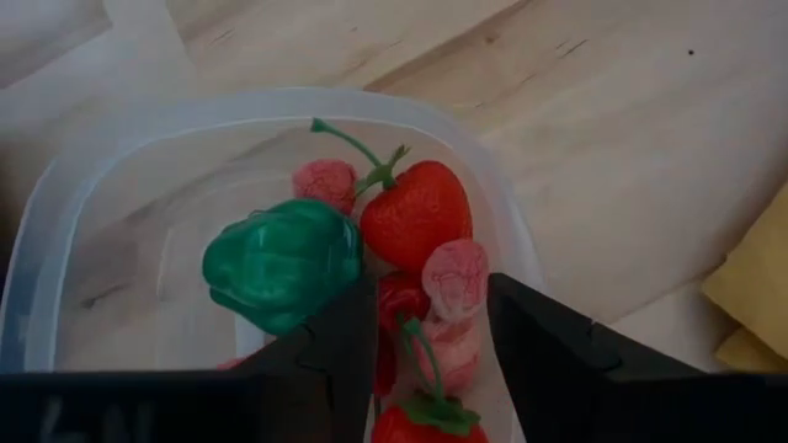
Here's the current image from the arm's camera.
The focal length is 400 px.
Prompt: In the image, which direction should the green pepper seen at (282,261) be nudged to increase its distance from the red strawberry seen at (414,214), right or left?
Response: left

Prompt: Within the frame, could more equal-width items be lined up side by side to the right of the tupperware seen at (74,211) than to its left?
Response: yes

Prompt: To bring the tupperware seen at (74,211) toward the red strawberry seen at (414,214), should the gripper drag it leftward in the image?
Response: no

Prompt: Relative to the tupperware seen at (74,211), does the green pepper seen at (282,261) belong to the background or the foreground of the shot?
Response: the foreground

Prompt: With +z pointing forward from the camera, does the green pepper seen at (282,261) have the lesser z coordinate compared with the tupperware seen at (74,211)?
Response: yes

